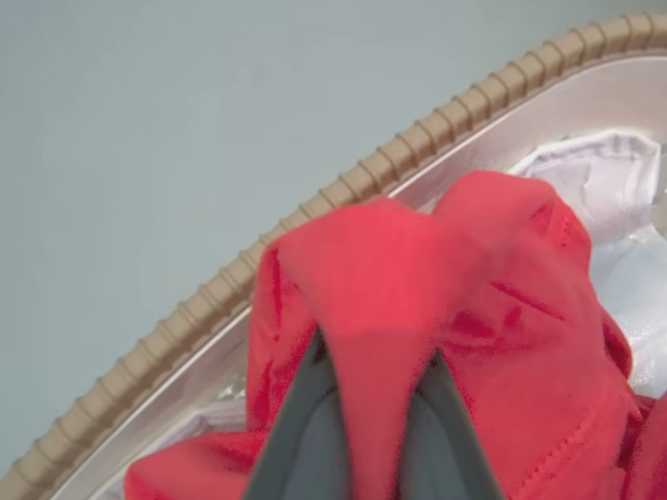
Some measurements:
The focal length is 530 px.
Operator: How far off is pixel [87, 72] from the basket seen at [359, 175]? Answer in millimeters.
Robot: They're about 262 millimeters apart.
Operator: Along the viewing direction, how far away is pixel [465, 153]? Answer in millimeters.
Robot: 159 millimeters from the camera.
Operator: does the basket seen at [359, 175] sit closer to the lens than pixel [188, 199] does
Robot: Yes
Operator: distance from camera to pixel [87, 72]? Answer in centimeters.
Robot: It's about 33 centimeters away.
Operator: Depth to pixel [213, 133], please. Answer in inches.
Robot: It's 12 inches away.
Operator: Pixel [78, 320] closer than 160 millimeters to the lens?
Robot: No
